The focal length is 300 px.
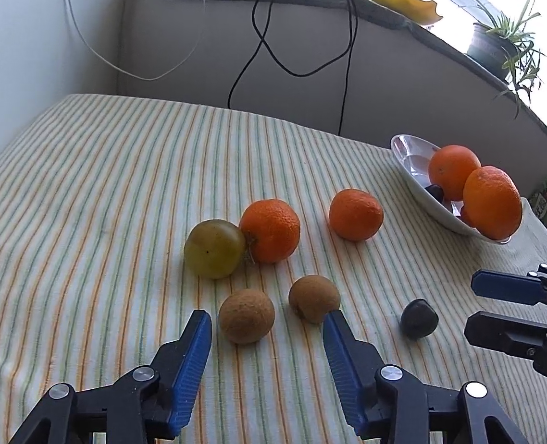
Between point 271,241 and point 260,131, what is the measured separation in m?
0.164

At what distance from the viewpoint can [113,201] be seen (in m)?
0.177

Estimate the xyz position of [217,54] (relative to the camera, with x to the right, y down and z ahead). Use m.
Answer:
(-0.092, -0.282, 0.432)

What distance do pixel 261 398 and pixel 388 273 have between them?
0.426ft

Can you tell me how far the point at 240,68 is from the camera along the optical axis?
45.4 cm

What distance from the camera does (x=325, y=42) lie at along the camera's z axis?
1.407ft

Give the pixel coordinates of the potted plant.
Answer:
(500,42)

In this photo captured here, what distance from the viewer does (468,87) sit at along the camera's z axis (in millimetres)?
484

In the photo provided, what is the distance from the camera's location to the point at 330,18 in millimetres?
397

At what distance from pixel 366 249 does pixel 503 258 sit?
21.8cm

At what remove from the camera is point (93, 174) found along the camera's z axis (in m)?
0.189

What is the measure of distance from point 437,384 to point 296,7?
0.509 meters

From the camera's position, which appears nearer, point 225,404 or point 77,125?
point 225,404

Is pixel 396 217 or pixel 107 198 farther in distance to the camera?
pixel 396 217

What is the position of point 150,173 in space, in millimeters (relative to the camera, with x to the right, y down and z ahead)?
(-91, -37, 206)

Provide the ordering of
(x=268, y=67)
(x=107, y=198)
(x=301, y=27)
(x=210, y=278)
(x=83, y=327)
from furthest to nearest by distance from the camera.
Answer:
(x=268, y=67) > (x=301, y=27) > (x=107, y=198) > (x=210, y=278) > (x=83, y=327)

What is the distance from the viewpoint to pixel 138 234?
16.5cm

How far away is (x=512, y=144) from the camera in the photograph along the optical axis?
0.583m
